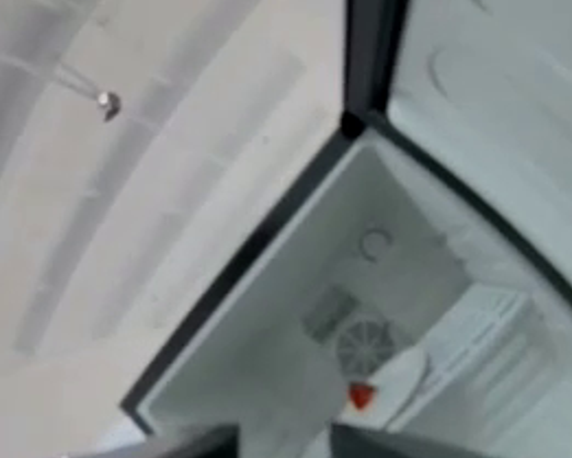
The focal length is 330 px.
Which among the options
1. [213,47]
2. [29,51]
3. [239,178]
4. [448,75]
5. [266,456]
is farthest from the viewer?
[239,178]

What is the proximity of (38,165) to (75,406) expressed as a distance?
3.08 metres

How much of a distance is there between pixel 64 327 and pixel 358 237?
475.1 cm

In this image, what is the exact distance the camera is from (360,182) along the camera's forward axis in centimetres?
31.2

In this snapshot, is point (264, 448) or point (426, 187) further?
point (264, 448)

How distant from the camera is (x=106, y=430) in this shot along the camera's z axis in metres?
3.46

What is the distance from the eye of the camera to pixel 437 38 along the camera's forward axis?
0.458ft

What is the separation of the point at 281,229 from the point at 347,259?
212mm

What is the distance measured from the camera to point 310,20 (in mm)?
2961

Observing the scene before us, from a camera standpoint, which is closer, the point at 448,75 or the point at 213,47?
the point at 448,75

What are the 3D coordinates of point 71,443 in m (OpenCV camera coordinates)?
(-2.625, 2.552, 3.068)

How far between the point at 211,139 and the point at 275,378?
153.49 inches

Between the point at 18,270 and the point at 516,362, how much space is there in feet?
12.91

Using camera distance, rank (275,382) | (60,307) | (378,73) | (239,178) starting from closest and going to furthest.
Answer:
(378,73) < (275,382) < (60,307) < (239,178)

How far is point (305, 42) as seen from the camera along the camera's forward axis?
3.51m

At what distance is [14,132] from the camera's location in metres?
2.06

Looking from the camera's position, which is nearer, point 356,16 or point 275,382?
point 356,16

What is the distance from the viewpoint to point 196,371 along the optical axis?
0.36 m

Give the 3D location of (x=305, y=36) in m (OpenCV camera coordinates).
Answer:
(0.214, -2.066, 3.331)

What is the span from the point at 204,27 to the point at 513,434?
11.636 feet

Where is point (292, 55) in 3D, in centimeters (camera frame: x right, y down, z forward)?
(8.9, -221.6, 404.1)

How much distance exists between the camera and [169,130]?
3.45m

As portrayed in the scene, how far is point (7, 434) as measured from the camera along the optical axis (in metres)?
2.64
